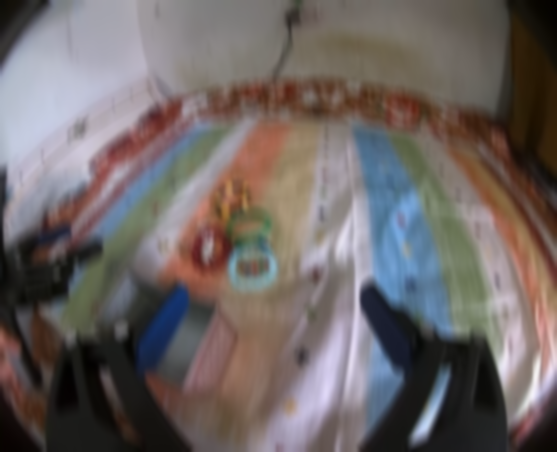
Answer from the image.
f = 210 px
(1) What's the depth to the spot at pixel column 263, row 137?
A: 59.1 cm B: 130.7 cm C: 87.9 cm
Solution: A
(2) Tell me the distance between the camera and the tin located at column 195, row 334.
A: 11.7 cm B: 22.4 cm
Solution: B
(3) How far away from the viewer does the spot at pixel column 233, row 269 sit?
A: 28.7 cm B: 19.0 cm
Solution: A
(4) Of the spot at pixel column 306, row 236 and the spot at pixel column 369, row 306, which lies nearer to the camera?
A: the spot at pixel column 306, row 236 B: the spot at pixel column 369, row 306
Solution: B
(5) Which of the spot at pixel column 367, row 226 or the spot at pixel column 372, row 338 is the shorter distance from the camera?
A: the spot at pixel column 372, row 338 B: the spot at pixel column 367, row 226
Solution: A
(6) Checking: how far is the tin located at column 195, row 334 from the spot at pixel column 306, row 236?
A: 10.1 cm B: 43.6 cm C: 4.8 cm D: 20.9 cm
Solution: D
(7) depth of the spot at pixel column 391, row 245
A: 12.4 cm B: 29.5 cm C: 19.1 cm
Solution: B
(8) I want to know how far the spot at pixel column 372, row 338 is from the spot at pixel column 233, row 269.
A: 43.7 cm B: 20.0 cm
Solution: B
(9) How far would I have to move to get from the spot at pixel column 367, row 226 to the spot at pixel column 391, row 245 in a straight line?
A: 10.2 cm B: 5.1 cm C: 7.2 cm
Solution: B
